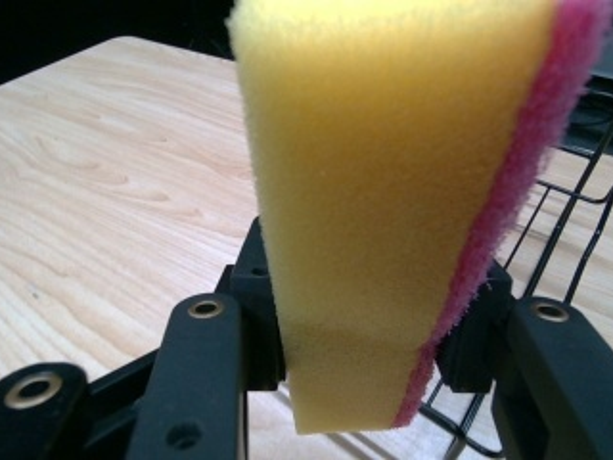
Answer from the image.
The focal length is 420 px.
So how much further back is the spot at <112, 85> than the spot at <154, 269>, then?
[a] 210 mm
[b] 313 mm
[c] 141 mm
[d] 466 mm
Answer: a
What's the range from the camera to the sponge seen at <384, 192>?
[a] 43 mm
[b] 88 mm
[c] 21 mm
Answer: a
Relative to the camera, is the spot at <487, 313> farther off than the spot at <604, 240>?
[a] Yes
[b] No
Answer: b
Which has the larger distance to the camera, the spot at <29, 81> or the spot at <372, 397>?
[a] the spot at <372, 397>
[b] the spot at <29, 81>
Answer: b
